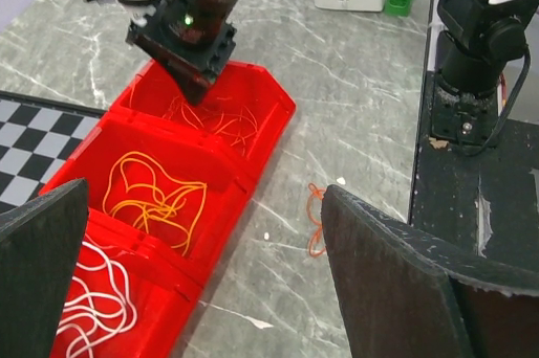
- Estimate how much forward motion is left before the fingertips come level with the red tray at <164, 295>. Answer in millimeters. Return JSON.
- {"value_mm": 54}
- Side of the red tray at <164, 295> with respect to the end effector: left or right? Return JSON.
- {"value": "left"}
